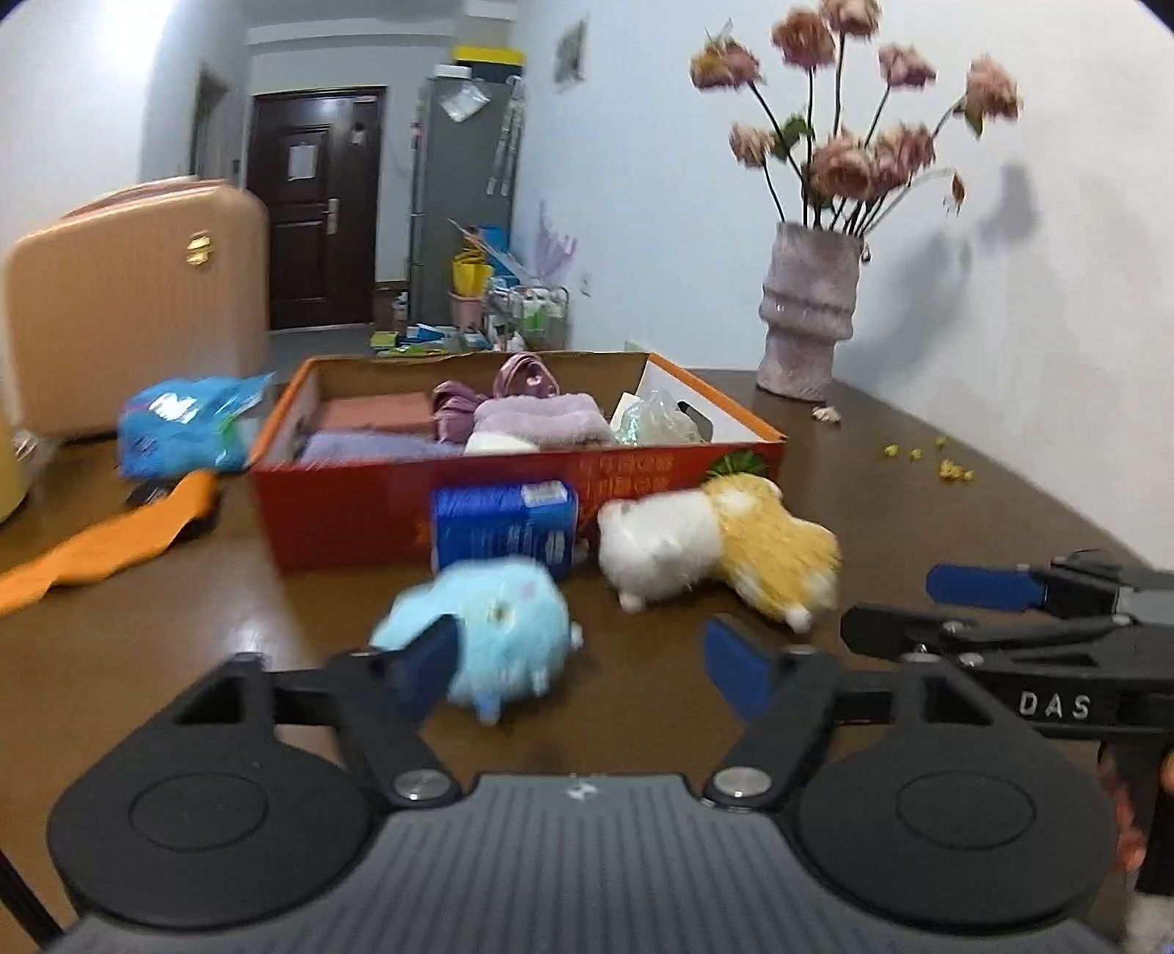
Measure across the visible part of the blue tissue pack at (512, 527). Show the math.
True size ≈ 7.4 cm
Edge pixels: (431, 523), (576, 531)
Size in the image = √((576 − 431)² + (531 − 523)²) = 145 px
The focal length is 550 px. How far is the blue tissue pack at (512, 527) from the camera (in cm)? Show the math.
Depth = focal length × true size ÷ size in the image = 550 × 7.4 ÷ 145 = 28.1 cm
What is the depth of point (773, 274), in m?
0.659
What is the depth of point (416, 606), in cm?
22.3
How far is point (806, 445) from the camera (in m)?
0.537
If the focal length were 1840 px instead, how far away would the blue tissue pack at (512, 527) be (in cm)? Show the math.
Depth = focal length × true size ÷ size in the image = 1840 × 7.4 ÷ 145 = 93.9 cm
